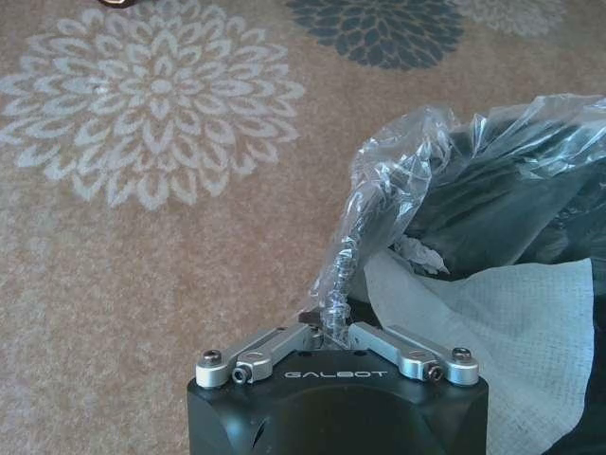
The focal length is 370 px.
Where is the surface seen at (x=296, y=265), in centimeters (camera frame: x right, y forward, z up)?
(-1.1, 49.0, -4.3)

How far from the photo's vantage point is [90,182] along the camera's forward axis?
1.626 feet

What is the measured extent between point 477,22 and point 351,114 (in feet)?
1.392

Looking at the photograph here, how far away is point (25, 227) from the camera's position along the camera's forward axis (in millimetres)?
456

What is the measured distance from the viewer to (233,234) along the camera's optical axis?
495 mm

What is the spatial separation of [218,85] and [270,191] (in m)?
0.214

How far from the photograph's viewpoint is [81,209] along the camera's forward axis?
0.477m

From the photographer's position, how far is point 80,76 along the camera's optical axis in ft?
1.873

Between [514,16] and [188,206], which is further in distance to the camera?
[514,16]

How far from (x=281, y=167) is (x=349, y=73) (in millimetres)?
246

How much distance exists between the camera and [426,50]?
2.390ft

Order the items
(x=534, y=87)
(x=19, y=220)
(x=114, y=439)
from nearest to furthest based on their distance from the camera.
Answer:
(x=114, y=439) → (x=19, y=220) → (x=534, y=87)

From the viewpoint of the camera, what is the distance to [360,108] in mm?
632

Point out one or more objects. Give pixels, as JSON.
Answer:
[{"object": "liner", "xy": [332, 309]}, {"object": "white paper wad", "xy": [502, 333]}]

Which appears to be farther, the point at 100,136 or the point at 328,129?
the point at 328,129

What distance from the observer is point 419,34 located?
0.746 m

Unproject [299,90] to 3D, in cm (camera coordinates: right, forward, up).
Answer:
(-0.9, 62.8, 24.0)

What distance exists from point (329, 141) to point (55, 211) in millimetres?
394
